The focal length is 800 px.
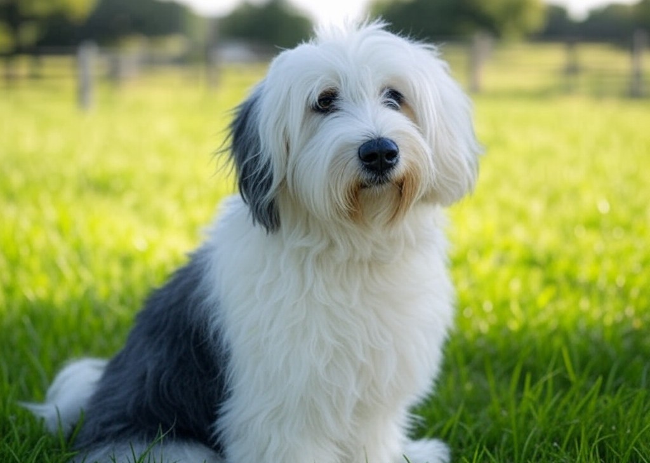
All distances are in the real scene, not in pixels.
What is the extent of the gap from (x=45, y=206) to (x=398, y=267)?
4.78 metres

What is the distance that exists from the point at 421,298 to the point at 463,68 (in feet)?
95.5

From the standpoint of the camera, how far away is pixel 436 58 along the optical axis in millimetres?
2811

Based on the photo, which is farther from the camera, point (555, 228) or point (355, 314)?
point (555, 228)

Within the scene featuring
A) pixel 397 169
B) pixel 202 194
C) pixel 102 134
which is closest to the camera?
pixel 397 169

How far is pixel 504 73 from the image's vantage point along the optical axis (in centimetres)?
3131

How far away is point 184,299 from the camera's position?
9.59 feet

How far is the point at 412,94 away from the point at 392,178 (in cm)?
33

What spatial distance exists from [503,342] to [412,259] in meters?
1.54

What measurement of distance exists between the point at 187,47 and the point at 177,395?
27.1 meters

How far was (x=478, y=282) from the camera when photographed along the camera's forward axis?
16.5ft

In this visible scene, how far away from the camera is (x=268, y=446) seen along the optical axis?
2.64 meters

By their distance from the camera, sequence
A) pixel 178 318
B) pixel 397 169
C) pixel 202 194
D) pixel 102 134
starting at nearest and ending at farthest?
pixel 397 169 < pixel 178 318 < pixel 202 194 < pixel 102 134

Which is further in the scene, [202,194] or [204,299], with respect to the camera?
[202,194]

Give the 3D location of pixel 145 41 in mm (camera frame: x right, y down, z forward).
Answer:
(-12431, -13157, 55250)

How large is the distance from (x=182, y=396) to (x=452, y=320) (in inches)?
41.8

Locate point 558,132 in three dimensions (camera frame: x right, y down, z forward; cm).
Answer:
(364, -154, 1240)

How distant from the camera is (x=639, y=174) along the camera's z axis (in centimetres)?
816

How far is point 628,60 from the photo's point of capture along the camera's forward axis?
29.1 metres

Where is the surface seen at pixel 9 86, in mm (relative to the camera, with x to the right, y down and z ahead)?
(-12048, -5546, 30406)

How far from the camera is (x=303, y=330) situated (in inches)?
103

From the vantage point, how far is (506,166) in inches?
358

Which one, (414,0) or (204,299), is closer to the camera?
(204,299)
